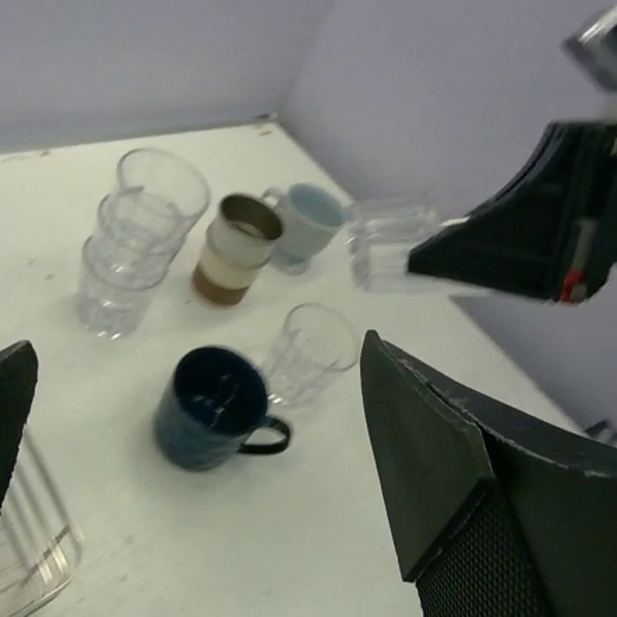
Comparing the dark blue cup at pixel (214,404) with the mug at pixel (313,215), the object at greater depth is the mug.
The dark blue cup at pixel (214,404) is approximately 10.2cm in width.
